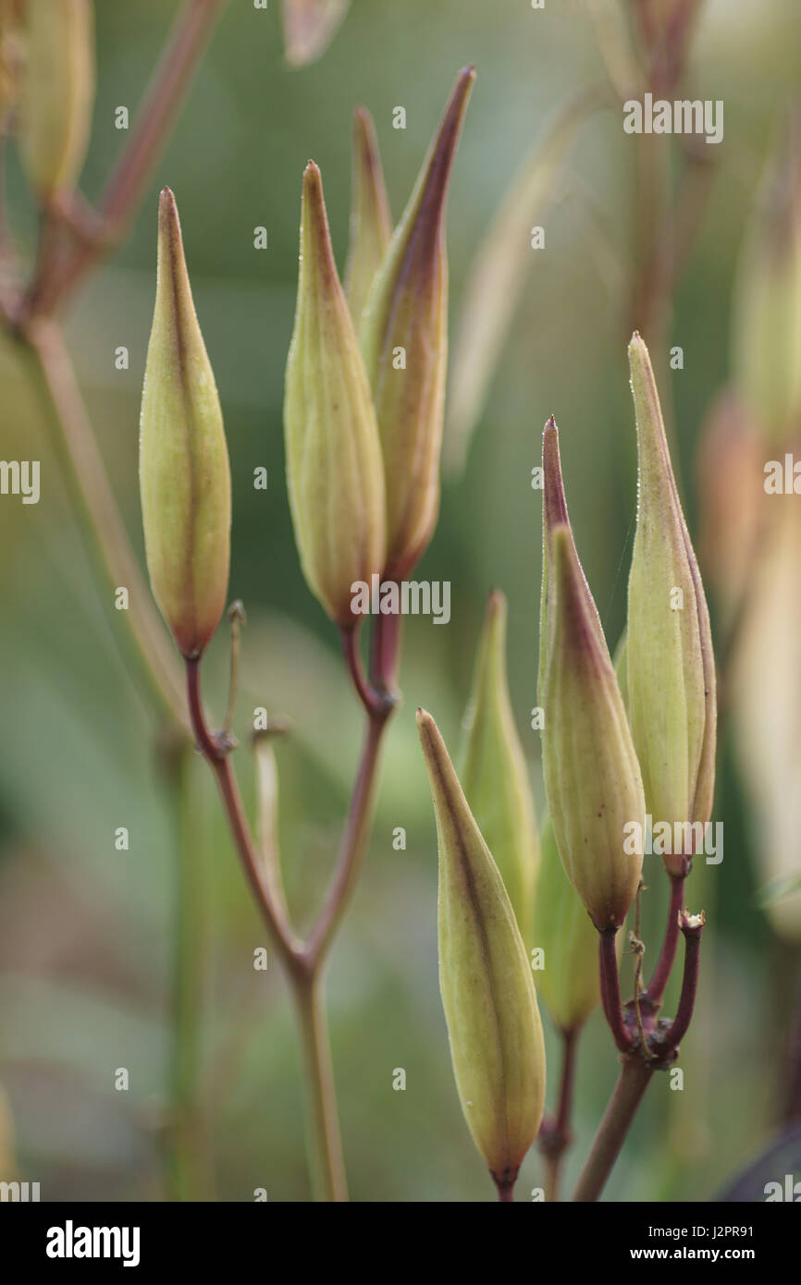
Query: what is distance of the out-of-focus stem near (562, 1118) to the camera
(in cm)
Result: 33.3
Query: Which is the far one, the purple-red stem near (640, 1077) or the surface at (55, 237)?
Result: surface at (55, 237)
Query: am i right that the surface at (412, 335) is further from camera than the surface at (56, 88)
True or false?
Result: false
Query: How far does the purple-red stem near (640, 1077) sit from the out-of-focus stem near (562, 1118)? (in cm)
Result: 4.4
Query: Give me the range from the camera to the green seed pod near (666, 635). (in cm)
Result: 28.5
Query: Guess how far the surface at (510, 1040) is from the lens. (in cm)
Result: 29.2
